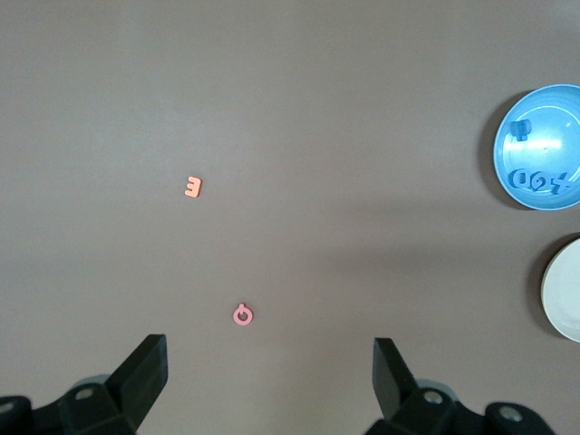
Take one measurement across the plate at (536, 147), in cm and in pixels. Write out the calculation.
True span ≈ 19.0 cm
Opposite edges: (536, 90), (536, 208)
Span in the image = 208 - 90 = 118 px
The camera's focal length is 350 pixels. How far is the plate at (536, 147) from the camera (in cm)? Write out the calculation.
Depth = focal length × true span / span in the image = 350 × 19.0 / 118 = 56.4 cm
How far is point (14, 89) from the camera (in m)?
0.56
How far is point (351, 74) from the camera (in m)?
0.56
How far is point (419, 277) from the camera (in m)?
0.61
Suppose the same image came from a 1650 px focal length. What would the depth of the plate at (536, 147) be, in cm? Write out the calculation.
Depth = focal length × true span / span in the image = 1650 × 19.0 / 118 = 265.7 cm
